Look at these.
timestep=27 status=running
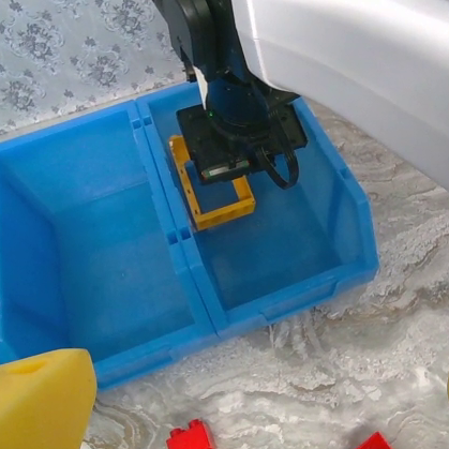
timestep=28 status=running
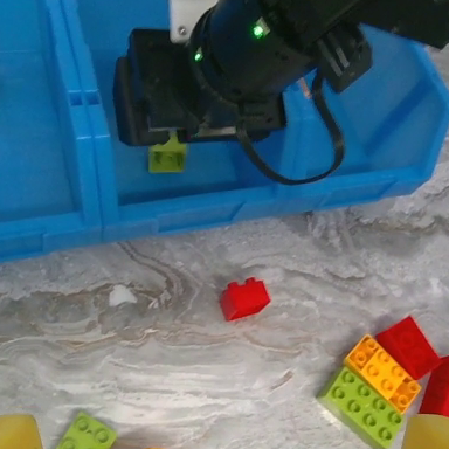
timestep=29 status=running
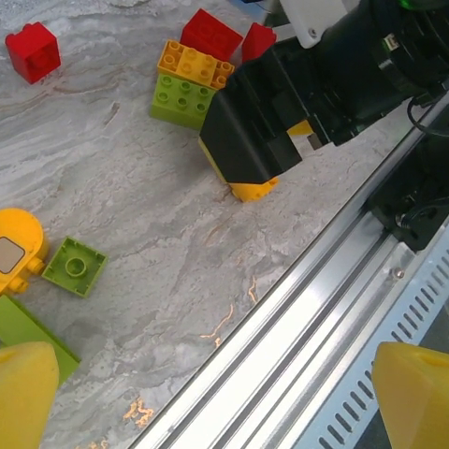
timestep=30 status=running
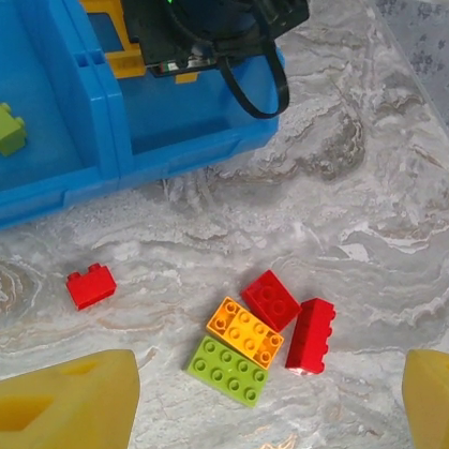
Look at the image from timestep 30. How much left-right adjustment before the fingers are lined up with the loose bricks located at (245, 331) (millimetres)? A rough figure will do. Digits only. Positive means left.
+20
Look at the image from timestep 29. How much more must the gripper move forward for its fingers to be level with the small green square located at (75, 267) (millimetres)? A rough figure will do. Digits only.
144
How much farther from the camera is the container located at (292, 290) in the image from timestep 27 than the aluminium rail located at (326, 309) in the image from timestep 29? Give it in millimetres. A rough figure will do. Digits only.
50
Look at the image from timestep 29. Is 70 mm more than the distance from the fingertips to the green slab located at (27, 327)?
nope
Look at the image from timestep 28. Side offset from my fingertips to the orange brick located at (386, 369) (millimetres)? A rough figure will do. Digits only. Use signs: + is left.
-138
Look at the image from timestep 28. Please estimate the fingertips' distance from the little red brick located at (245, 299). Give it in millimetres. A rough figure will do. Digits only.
271
